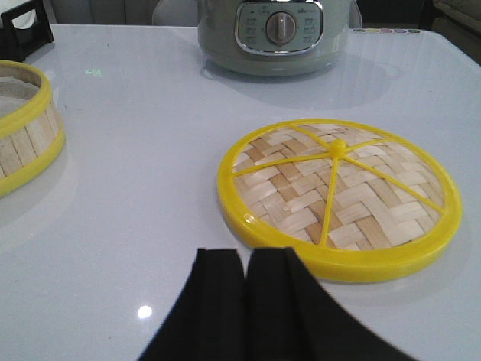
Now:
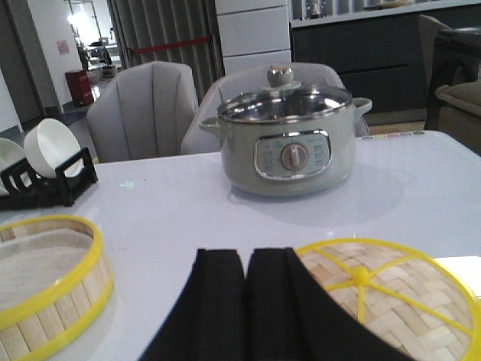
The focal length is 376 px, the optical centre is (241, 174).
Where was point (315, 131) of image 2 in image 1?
[308, 1]
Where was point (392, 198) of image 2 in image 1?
[377, 89]
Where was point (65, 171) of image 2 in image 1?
[14, 21]
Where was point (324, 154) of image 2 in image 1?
[314, 30]
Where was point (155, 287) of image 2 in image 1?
[113, 148]
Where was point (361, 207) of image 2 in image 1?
[343, 95]
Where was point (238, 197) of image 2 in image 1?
[213, 73]
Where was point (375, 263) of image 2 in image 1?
[353, 141]
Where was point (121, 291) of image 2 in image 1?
[74, 149]
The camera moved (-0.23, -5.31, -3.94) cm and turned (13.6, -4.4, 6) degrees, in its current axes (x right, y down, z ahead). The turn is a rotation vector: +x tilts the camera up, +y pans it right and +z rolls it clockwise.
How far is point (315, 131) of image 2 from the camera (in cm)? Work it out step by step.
In image 1: (308, 1)
Lens distortion: small
With the camera's turn undone = (308, 1) rotated by (-13.6, 4.4, -6) degrees = (319, 91)
Disparity in y = 91 - 131 = -40 px
Pixels from centre = 91 - 174 = -83 px
Depth = (focal length * move down - pixels from centre * move ahead) / disparity = (376 * (-5.31) - (-83) * (-3.94)) / (-40) = (-1996.56 - 327.02) / (-40) = -2323.58 / (-40) = 58.1 cm
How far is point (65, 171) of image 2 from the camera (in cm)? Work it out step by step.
In image 1: (14, 21)
Lens distortion: small
With the camera's turn undone = (14, 21) rotated by (-13.6, 4.4, -6) degrees = (54, 142)
Disparity in y = 142 - 171 = -29 px
Pixels from centre = 142 - 174 = -32 px
Depth = (focal length * move down - pixels from centre * move ahead) / disparity = (376 * (-5.31) - (-32) * (-3.94)) / (-29) = (-1996.56 - 126.08) / (-29) = -2122.64 / (-29) = 73.2 cm
